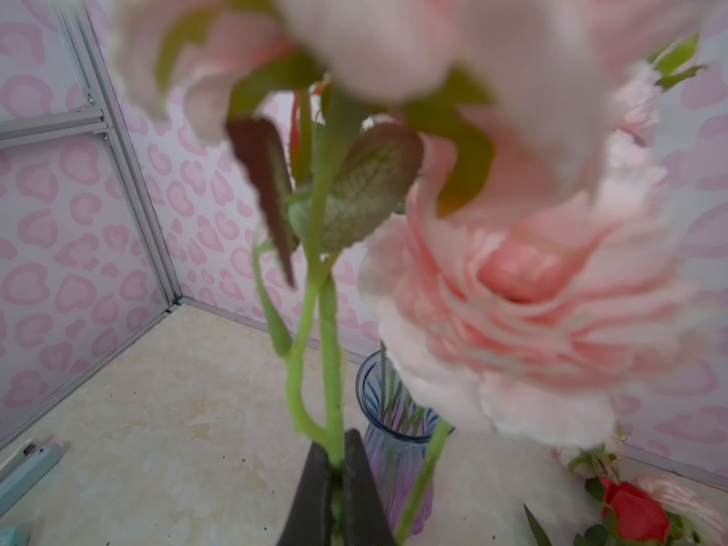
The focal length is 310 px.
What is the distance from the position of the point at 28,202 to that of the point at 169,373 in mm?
360

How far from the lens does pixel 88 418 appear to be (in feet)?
1.534

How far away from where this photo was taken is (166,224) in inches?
25.44

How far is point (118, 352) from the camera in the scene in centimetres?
59.6

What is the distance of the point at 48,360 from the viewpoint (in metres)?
0.526

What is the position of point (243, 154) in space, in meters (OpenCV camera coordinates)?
(-0.030, -0.028, 0.073)

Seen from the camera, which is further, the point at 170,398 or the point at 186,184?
the point at 186,184

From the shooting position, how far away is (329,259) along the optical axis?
0.265 ft

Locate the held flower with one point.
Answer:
(332,354)

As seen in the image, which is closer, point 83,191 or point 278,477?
point 278,477

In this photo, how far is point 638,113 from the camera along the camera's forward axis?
210mm

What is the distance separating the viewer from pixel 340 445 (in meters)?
0.080

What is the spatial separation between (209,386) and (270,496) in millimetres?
222

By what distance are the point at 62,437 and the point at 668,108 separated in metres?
0.883

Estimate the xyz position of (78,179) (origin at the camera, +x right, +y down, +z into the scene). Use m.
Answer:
(-0.533, -0.163, 0.517)

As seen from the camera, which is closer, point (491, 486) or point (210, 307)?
point (491, 486)

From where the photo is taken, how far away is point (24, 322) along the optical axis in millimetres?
481

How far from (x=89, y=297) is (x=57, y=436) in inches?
9.89
